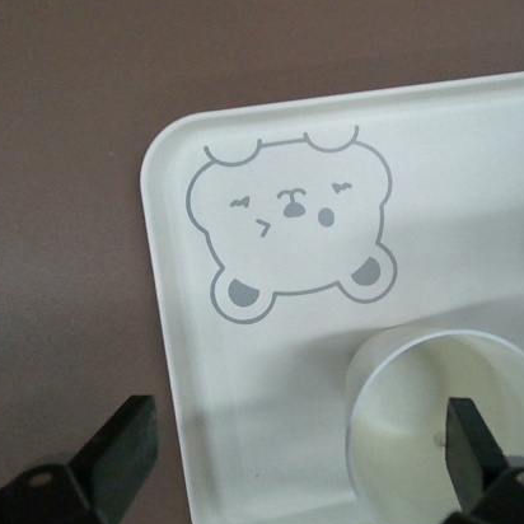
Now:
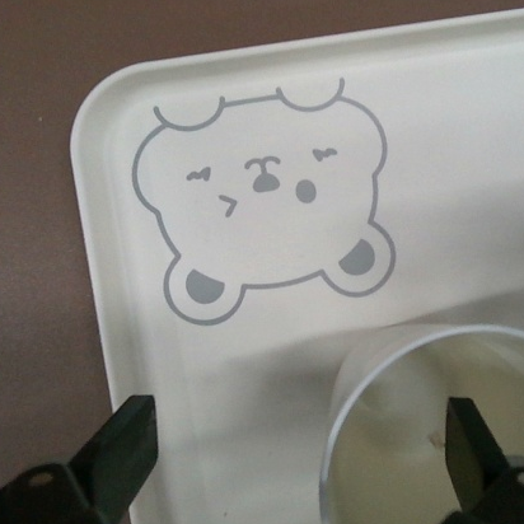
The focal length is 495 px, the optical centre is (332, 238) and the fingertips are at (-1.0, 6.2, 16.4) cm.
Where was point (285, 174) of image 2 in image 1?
[309, 203]
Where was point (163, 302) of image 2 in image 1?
[210, 304]
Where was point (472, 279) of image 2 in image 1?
[458, 290]
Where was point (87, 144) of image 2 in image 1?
[152, 177]
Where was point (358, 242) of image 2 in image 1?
[367, 259]
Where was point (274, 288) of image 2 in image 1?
[299, 295]
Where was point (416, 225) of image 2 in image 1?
[414, 246]
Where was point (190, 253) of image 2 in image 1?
[232, 266]
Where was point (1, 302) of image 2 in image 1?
[79, 302]
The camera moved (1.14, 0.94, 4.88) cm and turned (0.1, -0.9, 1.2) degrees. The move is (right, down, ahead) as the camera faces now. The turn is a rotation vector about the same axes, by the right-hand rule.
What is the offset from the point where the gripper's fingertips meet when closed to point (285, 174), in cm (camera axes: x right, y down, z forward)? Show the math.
Match in image 1: (309, 203)
Lens distortion: small
With the camera's turn undone = (309, 203) rotated by (-0.1, 0.9, -1.2) degrees = (316, 204)
Shift in x = 316 - 285 = 31 px
Pixels from centre = 316 - 332 = -16 px
Depth = (focal length · move right - pixels from centre · move ahead) / shift = (495 · 1.14 - (-16) · 4.88) / 31 = (564.3 - (-78.08)) / 31 = 642.38 / 31 = 20.7 cm
Right of the camera = (x - centre x) · depth / focal length = (285 - 332) · 20.7 / 495 = -2.0 cm
Down from the camera = (y - centre y) · depth / focal length = (174 - 238) · 20.7 / 495 = -2.7 cm
From the fingertips = (right, down, depth) - fingertips = (-2.0, -2.7, 20.7) - (-1.0, 6.2, 16.4) = (-1.0, -8.9, 4.3) cm
Between the fingers? no
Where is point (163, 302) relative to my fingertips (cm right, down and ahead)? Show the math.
Match in image 1: (210, 304)
Lens distortion: small
With the camera's turn undone = (210, 304) rotated by (-0.1, 0.9, -1.2) degrees = (220, 307)
Shift in x = 220 - 163 = 57 px
Pixels from centre = 220 - 332 = -112 px
Depth = (focal length · move right - pixels from centre · move ahead) / shift = (495 · 1.14 - (-112) · 4.88) / 57 = (564.3 - (-546.56)) / 57 = 1110.86 / 57 = 19.5 cm
Right of the camera = (x - centre x) · depth / focal length = (163 - 332) · 19.5 / 495 = -6.7 cm
Down from the camera = (y - centre y) · depth / focal length = (302 - 238) · 19.5 / 495 = 2.5 cm
From the fingertips = (right, down, depth) - fingertips = (-6.7, 2.5, 19.5) - (-1.0, 6.2, 16.4) = (-5.7, -3.7, 3.1) cm
Between the fingers? no
